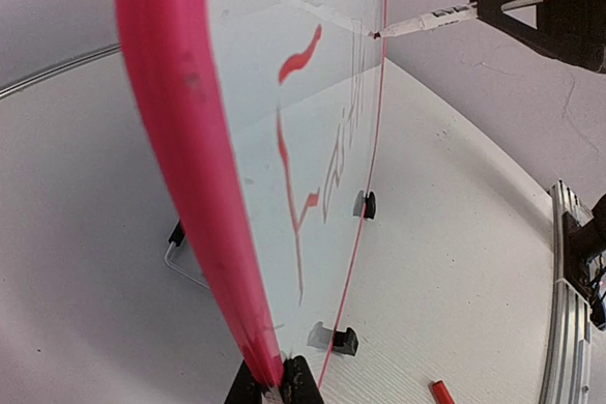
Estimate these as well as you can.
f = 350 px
The end effector reaches the white marker near (432, 20) with its fingertips after moving ninety-seven millimetres right, one hundred one millimetres up and one hundred fifty-five millimetres forward.
